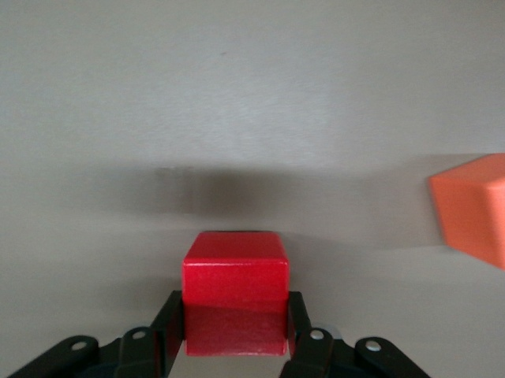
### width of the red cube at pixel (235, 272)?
Approximately 5.0 centimetres

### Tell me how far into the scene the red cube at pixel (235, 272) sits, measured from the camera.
Approximately 14.2 centimetres

